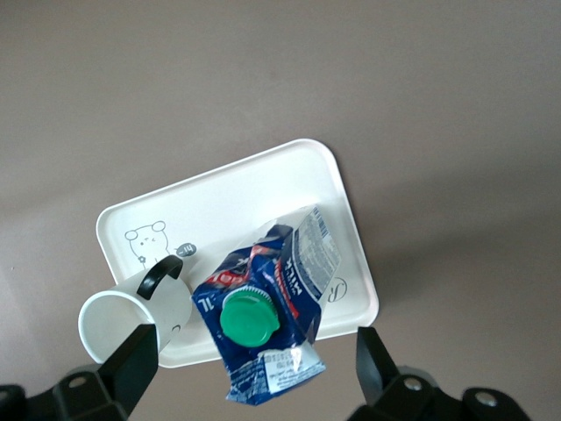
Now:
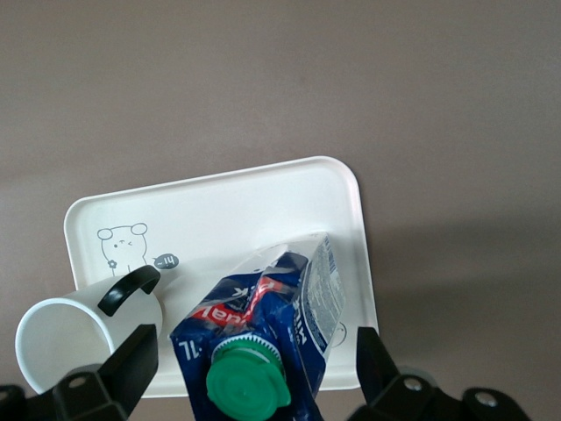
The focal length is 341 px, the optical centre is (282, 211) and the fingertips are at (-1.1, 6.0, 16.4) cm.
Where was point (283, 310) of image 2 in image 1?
[266, 265]
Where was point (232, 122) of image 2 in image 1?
[220, 122]
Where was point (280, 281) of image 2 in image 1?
[267, 247]
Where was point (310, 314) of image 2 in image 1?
[304, 272]
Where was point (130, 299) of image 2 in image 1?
[161, 284]
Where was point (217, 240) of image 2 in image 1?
[225, 225]
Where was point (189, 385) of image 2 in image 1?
[211, 328]
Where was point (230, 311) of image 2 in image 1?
[235, 275]
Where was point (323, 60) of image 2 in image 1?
[289, 53]
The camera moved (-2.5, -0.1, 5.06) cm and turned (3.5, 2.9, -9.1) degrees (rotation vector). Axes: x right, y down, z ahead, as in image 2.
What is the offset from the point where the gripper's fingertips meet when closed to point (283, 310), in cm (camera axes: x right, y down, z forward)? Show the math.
Match in image 1: (266, 265)
Lens distortion: small
Corrected for the turn = (266, 265) rotated by (-3.5, -2.9, 9.1) degrees = (238, 282)
Disparity in x = 238 − 283 = -45 px
Pixels from centre = 238 − 282 = -44 px
Depth = (focal length × move right − pixels from centre × move ahead) ÷ disparity = (341 × (-2.5) − (-44) × 5.06) ÷ (-45) = (-852.5 − (-222.64)) ÷ (-45) = -629.86 ÷ (-45) = 14.0 cm
Right of the camera = (x − centre x) × depth ÷ focal length = (283 − 282) × 14.0 ÷ 341 = 0.0 cm
Down from the camera = (y − centre y) × depth ÷ focal length = (310 − 211) × 14.0 ÷ 341 = 4.1 cm
From the fingertips = (right, down, depth) − fingertips = (0.0, 4.1, 14.0) − (-1.1, 6.0, 16.4) = (1.1, -1.9, -2.4) cm
Would closing now pinch that exact spot? no
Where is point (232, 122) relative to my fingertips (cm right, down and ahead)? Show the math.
Match in image 1: (220, 122)
Lens distortion: small
Corrected for the turn = (220, 122) rotated by (-3.5, -2.9, 9.1) degrees = (216, 133)
Disparity in x = 216 − 232 = -16 px
Pixels from centre = 216 − 282 = -66 px
Depth = (focal length × move right − pixels from centre × move ahead) ÷ disparity = (341 × (-2.5) − (-66) × 5.06) ÷ (-16) = (-852.5 − (-333.96)) ÷ (-16) = -518.54 ÷ (-16) = 32.4 cm
Right of the camera ≈ -4.8 cm
Down from the camera ≈ -8.6 cm
From the fingertips = (right, down, depth) − fingertips = (-4.8, -8.6, 32.4) − (-1.1, 6.0, 16.4) = (-3.7, -14.6, 16.0) cm
Would closing now pinch that exact spot? no
